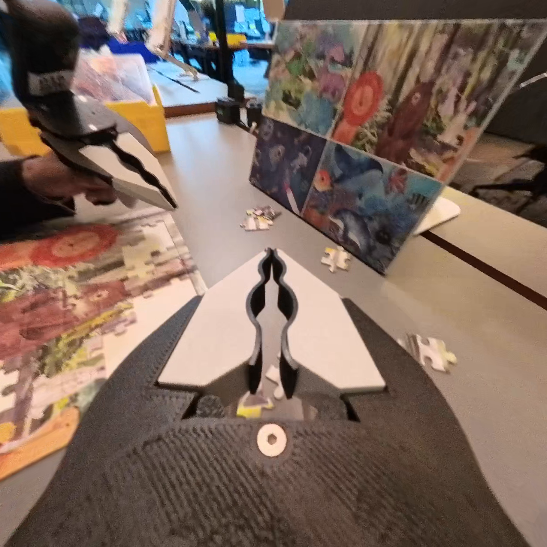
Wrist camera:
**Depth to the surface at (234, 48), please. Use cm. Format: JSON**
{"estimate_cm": 295.5}

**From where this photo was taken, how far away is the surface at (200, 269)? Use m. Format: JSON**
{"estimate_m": 0.294}

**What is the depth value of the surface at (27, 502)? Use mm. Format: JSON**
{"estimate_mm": 150}

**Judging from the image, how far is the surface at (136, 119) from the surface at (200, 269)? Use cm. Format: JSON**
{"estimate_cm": 41.3}

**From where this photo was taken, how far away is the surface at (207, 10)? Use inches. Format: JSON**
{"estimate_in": 151.5}

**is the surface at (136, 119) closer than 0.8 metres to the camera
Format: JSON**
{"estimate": true}

